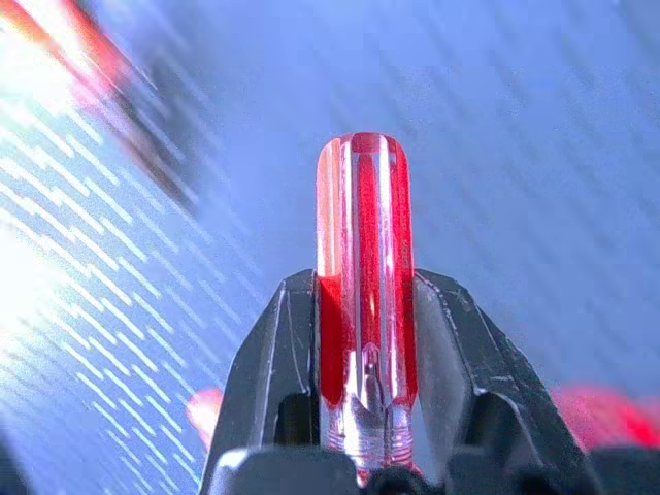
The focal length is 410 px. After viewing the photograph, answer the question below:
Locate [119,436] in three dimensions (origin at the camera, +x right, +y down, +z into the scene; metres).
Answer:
(-0.154, 0.137, 0.294)

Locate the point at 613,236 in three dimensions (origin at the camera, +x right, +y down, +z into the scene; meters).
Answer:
(0.123, -0.006, 0.174)

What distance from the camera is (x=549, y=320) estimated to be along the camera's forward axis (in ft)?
0.626

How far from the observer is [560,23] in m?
0.161

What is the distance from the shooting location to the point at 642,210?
169 millimetres

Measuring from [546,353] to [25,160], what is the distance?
0.309 meters

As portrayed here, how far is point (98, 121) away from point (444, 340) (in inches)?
8.86

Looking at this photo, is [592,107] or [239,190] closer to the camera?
[592,107]

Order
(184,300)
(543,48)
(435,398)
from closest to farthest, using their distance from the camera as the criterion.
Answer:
(435,398) → (543,48) → (184,300)

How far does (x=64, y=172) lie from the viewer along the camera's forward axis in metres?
0.236

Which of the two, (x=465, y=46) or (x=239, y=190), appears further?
(x=239, y=190)

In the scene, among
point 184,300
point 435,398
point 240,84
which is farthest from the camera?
point 184,300

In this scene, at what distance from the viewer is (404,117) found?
182 millimetres

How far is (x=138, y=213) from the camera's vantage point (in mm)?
232

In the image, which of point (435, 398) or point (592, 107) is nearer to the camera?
point (435, 398)

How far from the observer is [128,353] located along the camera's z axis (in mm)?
267

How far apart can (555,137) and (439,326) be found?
5.27 inches

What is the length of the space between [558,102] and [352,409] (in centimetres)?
15.5

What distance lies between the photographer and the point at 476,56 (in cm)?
17.1

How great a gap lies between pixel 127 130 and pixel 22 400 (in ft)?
0.799

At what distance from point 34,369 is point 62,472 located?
3.78 inches

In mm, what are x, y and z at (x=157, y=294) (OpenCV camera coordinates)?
(-104, 27, 246)

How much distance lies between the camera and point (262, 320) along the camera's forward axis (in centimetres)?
8.3
